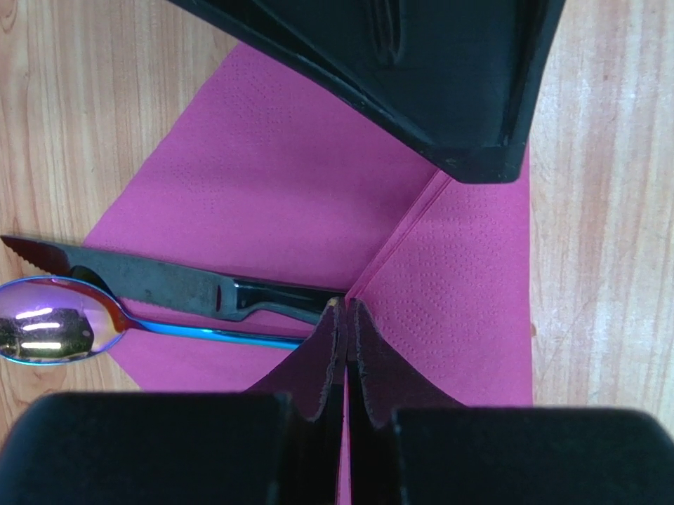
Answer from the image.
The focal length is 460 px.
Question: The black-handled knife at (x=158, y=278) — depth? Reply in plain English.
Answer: Roughly 0.19 m.

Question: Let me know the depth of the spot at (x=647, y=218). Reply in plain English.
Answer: Around 0.15 m.

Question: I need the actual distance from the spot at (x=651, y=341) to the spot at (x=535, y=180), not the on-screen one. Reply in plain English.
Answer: Straight line: 0.07 m.

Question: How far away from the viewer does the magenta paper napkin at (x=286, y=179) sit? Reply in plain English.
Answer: Around 0.18 m.

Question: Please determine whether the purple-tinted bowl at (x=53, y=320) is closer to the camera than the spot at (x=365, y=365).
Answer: No.

